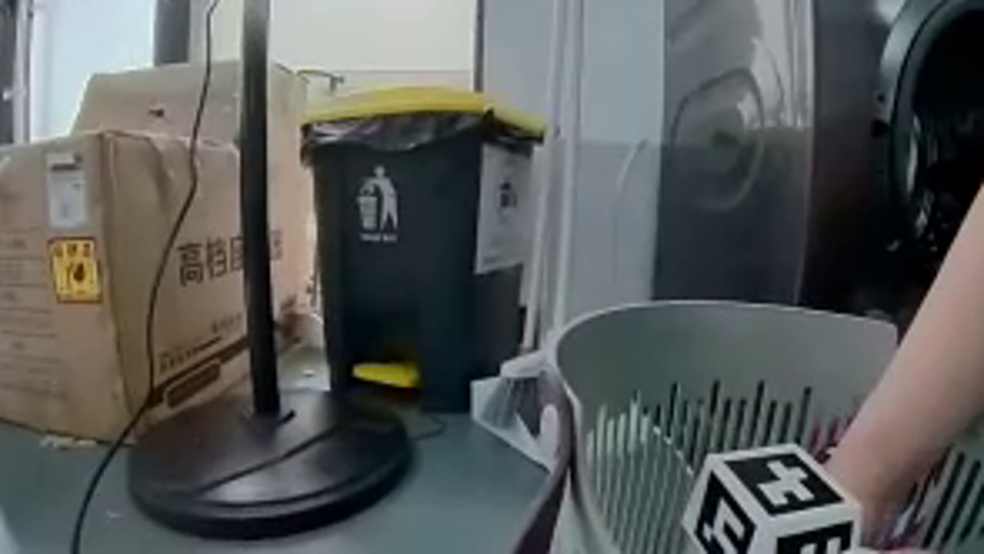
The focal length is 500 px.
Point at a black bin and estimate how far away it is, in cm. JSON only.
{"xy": [421, 178], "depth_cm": 78.6}
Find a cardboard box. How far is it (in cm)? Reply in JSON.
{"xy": [51, 235], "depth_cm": 59.9}
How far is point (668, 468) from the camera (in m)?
0.365
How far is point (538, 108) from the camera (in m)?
1.053
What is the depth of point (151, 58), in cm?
133.6
